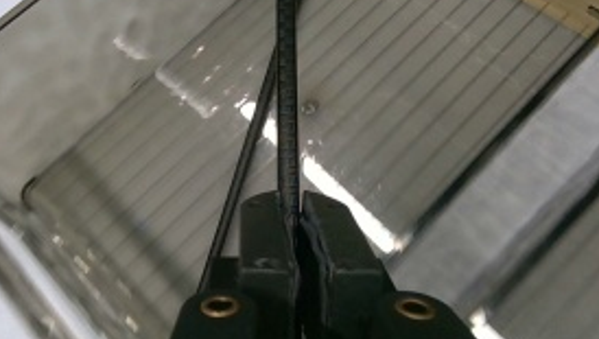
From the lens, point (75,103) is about 0.212 metres away.
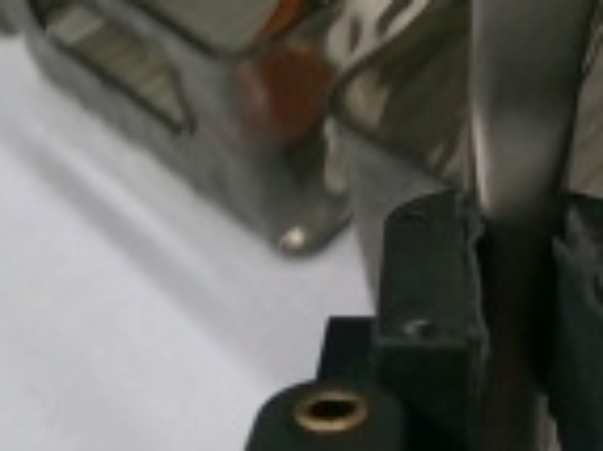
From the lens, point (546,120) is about 0.091 metres away.
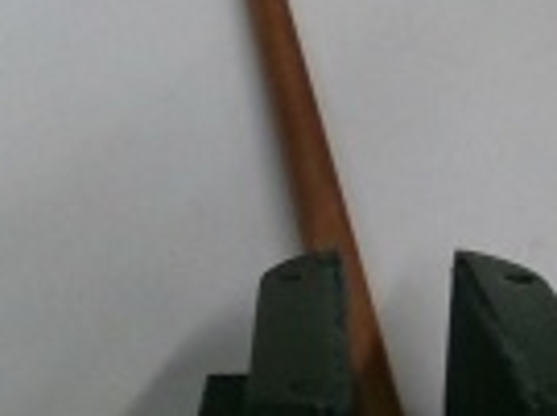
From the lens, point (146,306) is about 0.118 metres away.
